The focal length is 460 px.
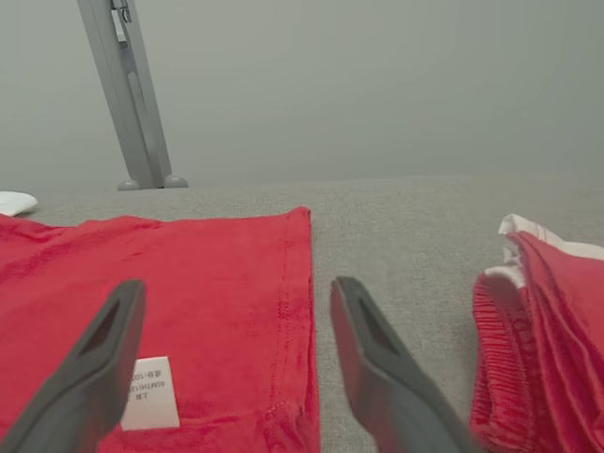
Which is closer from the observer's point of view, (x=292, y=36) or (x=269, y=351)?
(x=269, y=351)

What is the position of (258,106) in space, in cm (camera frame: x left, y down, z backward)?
(6.5, -17.1, -67.0)

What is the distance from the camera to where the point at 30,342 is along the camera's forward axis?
24.1cm

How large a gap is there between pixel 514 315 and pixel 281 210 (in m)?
0.201

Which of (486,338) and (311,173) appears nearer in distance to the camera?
(486,338)

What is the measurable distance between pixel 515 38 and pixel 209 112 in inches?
15.96

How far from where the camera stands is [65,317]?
25.9 centimetres

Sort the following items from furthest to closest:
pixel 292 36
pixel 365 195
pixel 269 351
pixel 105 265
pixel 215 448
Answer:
1. pixel 292 36
2. pixel 365 195
3. pixel 105 265
4. pixel 269 351
5. pixel 215 448

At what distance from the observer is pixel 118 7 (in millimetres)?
603

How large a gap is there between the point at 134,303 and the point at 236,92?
1.989 feet

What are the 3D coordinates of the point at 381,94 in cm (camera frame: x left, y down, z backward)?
(-10.4, -17.8, -65.9)

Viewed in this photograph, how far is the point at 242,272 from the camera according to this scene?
298 mm

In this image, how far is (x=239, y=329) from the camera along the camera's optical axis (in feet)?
0.827

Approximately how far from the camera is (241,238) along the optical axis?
1.103 feet

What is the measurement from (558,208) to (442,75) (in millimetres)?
334

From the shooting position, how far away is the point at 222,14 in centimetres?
60.7

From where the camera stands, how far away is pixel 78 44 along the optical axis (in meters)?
0.617

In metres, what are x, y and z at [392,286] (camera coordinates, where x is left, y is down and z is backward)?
(-0.053, 0.036, -0.286)

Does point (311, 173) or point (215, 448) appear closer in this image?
point (215, 448)

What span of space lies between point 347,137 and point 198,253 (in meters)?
0.424

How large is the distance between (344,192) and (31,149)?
563 mm

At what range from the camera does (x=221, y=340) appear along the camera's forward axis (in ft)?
0.802

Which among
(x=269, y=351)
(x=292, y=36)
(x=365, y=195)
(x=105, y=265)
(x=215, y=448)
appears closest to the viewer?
(x=215, y=448)
